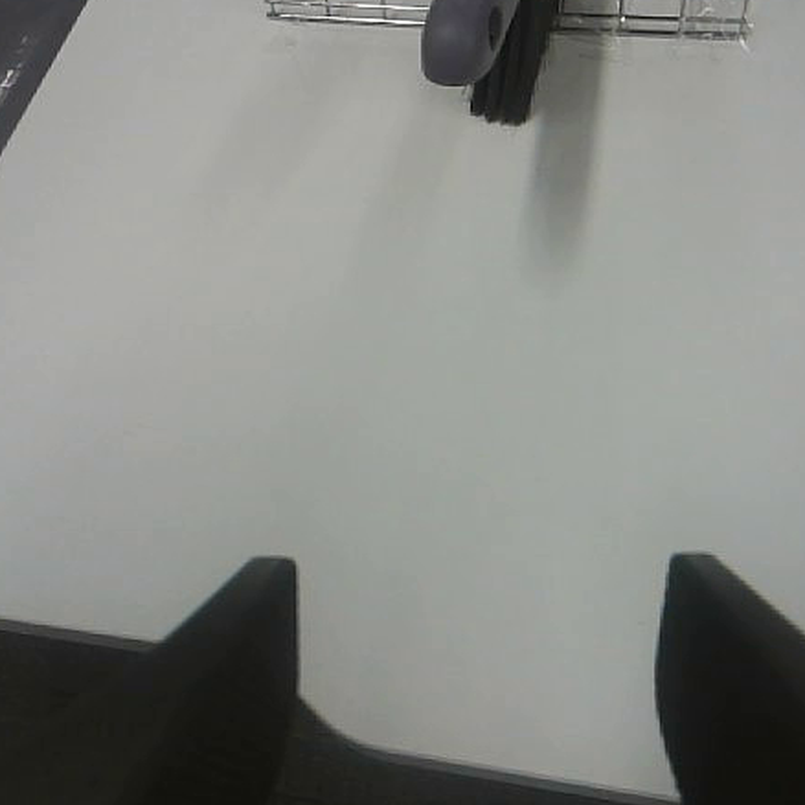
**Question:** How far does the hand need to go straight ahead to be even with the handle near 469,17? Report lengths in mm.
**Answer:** The forward offset of the handle near 469,17 from the gripper's fingertips along the gripper's axis is 274 millimetres.

